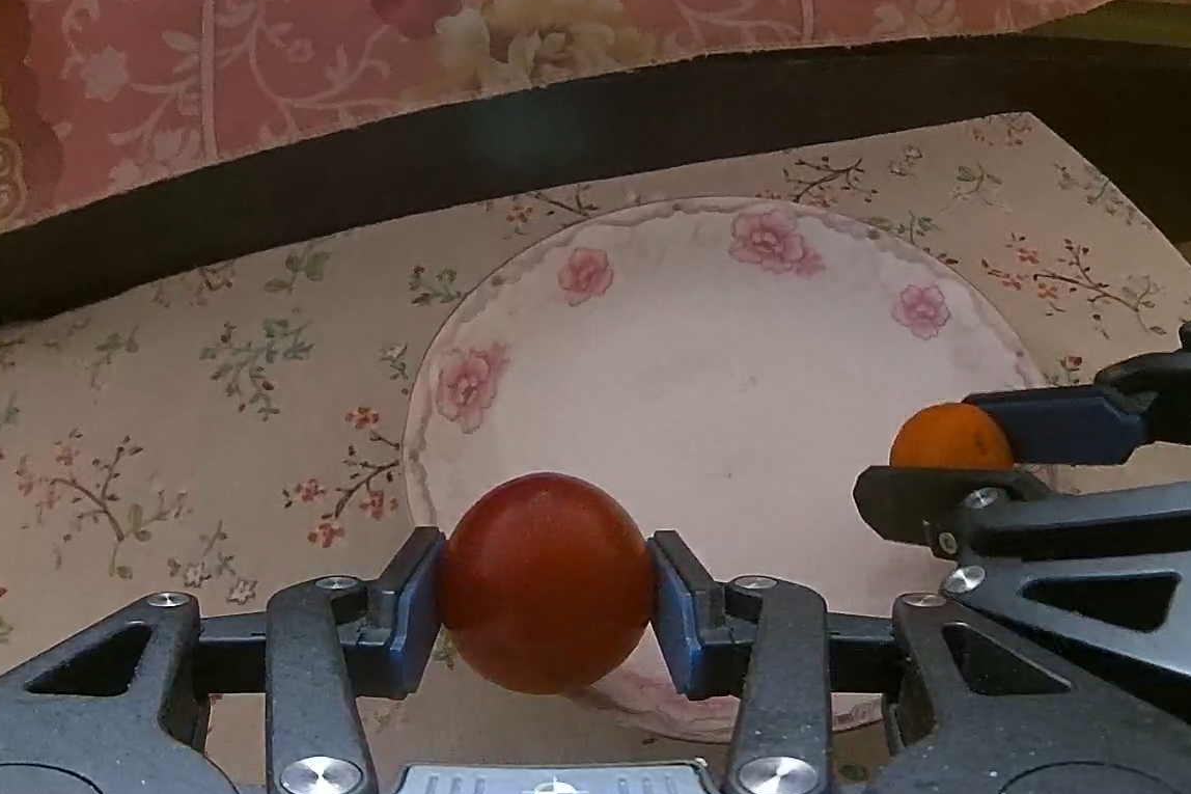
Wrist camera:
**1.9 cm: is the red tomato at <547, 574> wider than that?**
yes

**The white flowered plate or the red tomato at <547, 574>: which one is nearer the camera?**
The nearer one is the red tomato.

